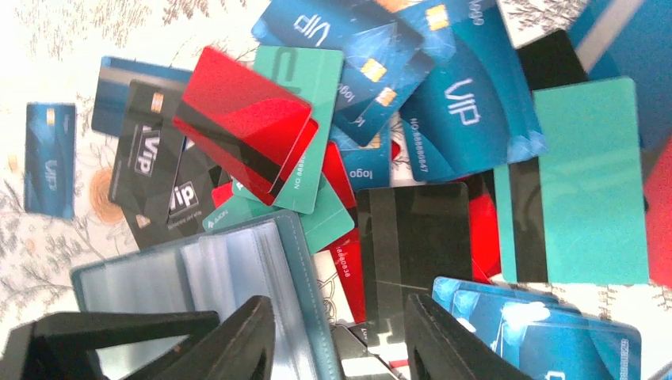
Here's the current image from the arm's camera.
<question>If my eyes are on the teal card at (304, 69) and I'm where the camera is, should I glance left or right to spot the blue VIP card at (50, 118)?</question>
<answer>Left.</answer>
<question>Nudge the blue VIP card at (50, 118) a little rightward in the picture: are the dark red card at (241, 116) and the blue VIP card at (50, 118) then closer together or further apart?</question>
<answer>Closer together.</answer>
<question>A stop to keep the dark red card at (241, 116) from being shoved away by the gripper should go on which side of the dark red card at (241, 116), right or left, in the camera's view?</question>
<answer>Left.</answer>
